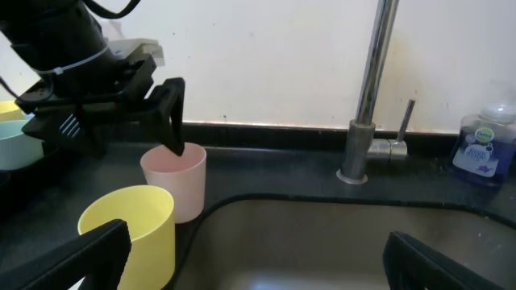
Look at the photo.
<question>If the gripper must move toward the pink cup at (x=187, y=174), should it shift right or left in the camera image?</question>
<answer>left</answer>
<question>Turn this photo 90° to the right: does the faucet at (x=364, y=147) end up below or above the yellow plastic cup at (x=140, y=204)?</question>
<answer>below</answer>
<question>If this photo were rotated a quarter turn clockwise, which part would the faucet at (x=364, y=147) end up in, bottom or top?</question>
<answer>bottom</answer>
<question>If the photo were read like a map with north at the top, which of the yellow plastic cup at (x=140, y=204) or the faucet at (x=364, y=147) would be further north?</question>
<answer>the faucet</answer>
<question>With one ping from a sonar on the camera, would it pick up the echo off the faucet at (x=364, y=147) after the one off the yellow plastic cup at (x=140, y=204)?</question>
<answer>yes</answer>
